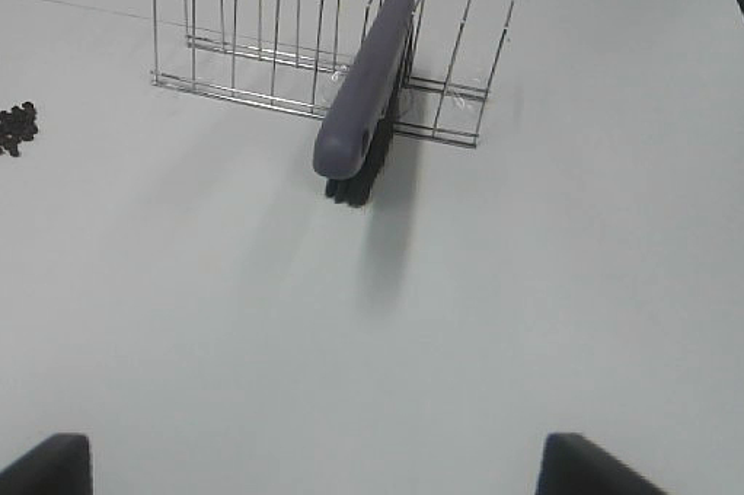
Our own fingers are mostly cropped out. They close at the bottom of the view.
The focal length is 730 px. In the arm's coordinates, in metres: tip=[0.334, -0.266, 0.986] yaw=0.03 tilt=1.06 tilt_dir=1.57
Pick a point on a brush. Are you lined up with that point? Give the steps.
Brush: pixel (361, 93)
Spot straight below the gripper: below the picture
Offset right in the picture ≈ 0.044 m
Offset up in the picture ≈ 0.326 m
Picture right, in the arm's axes = (cos(yaw), sin(yaw)) = (cos(0.03), sin(0.03)) = (1.000, 0.030)
Picture up, in the arm's axes = (-sin(yaw), cos(yaw)) = (-0.030, 1.000)
Move = offset right * picture right + offset up * picture up = 0.044 * (1.000, 0.030) + 0.326 * (-0.030, 1.000) = (0.034, 0.327) m
Goal = tip + move = (0.334, -0.266) + (0.034, 0.327) = (0.368, 0.061) m
Distance to move = sqrt(0.034^2 + 0.327^2) = 0.329 m
Lined up (within 0.02 m)? 0.329 >= 0.02, so no
